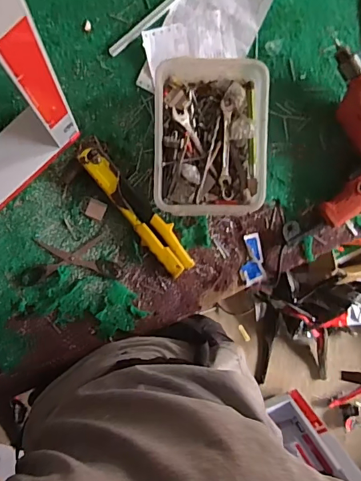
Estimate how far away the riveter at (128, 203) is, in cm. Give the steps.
Opposite edges: (81, 149), (189, 269)
Real span across the view ≈ 25.8 cm
Span in the image = √((189 - 81)² + (269 - 149)²) = 161 px
Focal length ≈ 440 px
Distance = focal length · real span / span in the image = 440 · 25.8 / 161 = 70.5 cm
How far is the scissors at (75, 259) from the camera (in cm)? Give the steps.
Opposite edges: (18, 276), (121, 267)
Real span across the view ≈ 16.7 cm
Span in the image = √((121 - 18)² + (276 - 267)²) = 103 px
Distance = focal length · real span / span in the image = 440 · 16.7 / 103 = 71.3 cm
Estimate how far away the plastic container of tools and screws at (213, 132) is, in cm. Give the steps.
Opposite edges: (211, 59), (211, 215)
Real span across the view ≈ 24.1 cm
Span in the image = 215 - 59 = 156 px
Distance = focal length · real span / span in the image = 440 · 24.1 / 156 = 68.0 cm
